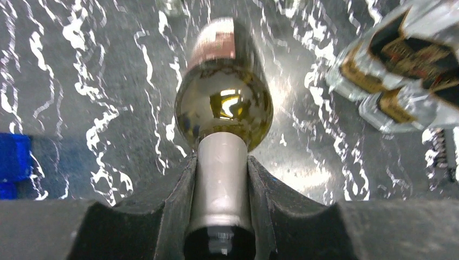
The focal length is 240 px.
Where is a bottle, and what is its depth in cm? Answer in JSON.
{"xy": [405, 51], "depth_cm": 21.3}
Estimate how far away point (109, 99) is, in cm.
32.5
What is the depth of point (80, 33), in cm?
32.9
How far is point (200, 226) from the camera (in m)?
0.099
